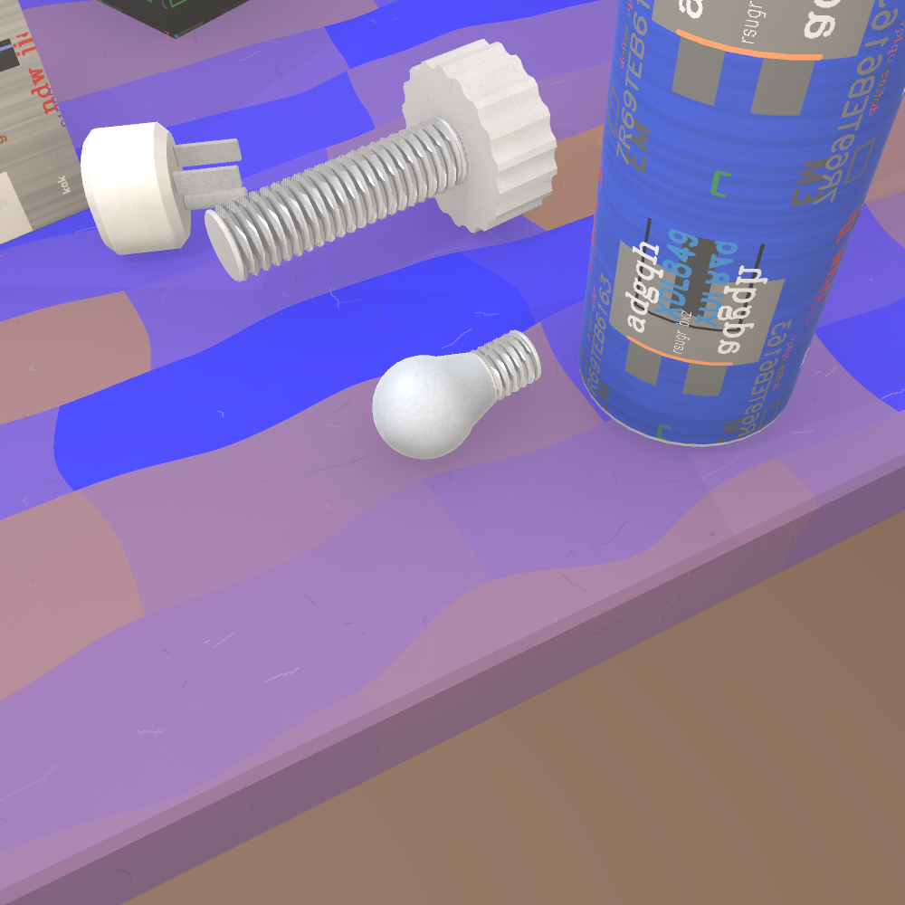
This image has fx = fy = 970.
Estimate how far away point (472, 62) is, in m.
0.254
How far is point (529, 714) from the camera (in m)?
0.847
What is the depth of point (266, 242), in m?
0.242
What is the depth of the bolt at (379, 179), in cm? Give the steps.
True size ≈ 9.3 cm
Edge pixels: (218, 255), (544, 104)
Size in pixels = √((544 - 218)² + (255 - 104)²) = 359 px
Depth = focal length · true size / size in pixels = 970 · 9.3 / 359 = 25.1 cm
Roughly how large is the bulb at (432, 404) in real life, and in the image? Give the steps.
True size ≈ 4.2 cm
Edge pixels: (374, 420), (539, 376)
Size in pixels = √((539 - 374)² + (420 - 376)²) = 171 px
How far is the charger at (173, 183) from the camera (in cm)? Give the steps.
True size ≈ 4.1 cm
Edge pixels: (85, 194), (240, 176)
Size in pixels = √((240 - 85)² + (194 - 176)²) = 156 px
Depth = focal length · true size / size in pixels = 970 · 4.1 / 156 = 25.5 cm
